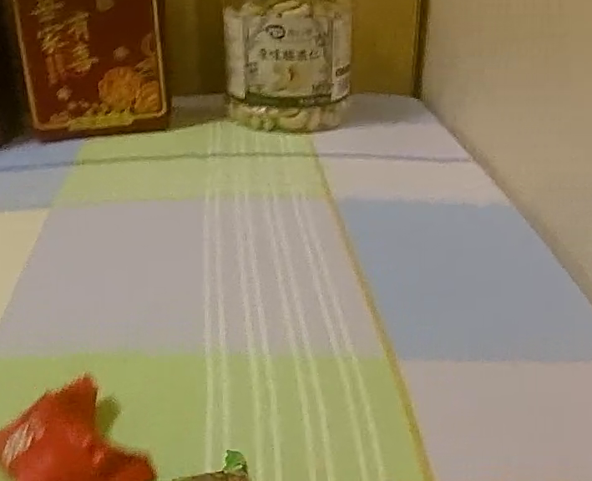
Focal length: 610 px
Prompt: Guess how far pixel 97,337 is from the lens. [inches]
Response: Somewhere near 10.2in.

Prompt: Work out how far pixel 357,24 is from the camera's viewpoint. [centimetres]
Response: It's 54.9cm away.

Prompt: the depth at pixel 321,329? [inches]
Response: Roughly 10.6in.

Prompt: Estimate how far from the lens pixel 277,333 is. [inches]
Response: It's about 10.4in away.

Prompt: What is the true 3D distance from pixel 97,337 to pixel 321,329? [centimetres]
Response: Estimated: 9.8cm.

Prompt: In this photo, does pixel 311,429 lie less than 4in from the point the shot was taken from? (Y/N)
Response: N

